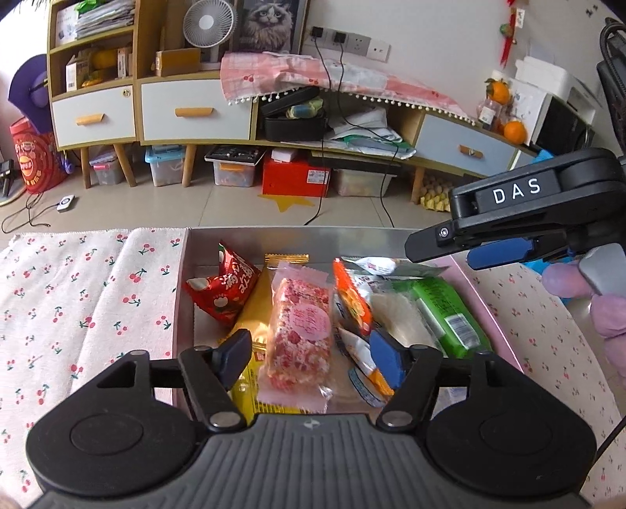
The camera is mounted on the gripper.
**Question:** Tell me how far into the scene the pink snack bar located at column 299, row 333 sits, measured from the camera.
[A] 0.38m
[B] 0.57m
[C] 0.25m
[D] 0.17m
**Answer:** D

**Question:** Judging from the image, how far is the box located at column 313, row 241 from the pink snack bar located at column 299, row 333?
[A] 0.12m
[B] 0.06m
[C] 0.25m
[D] 0.03m
**Answer:** A

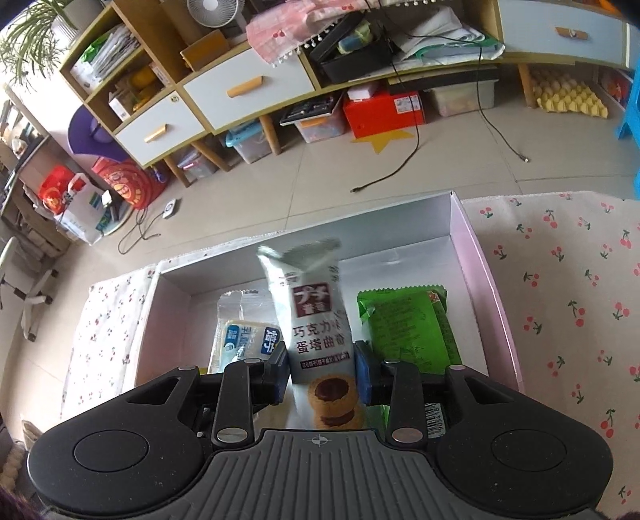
**Question:** Tell me how far into the scene the point at column 449, row 349 sits, measured from the camera.
[A] 0.07m
[B] 0.13m
**Answer:** B

**Question:** Judging from the image, how far is the cherry-print cloth located at column 560, row 299 from the point at column 161, row 392?
[A] 0.43m
[B] 0.22m
**Answer:** B

